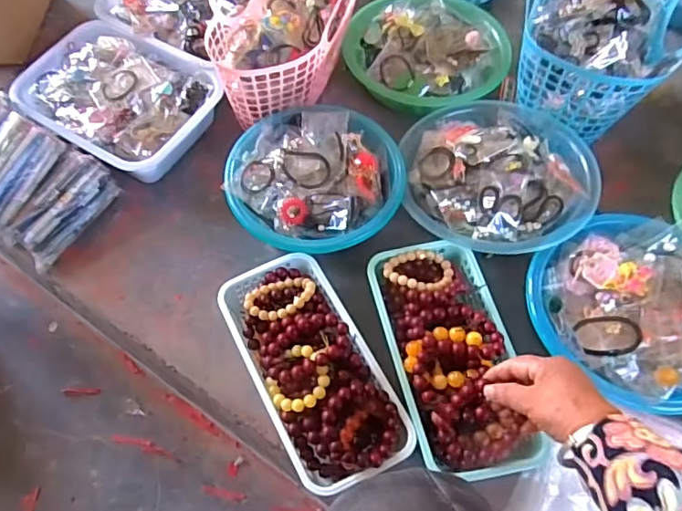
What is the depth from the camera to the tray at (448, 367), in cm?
60.0
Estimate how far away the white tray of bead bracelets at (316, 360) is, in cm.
60.5
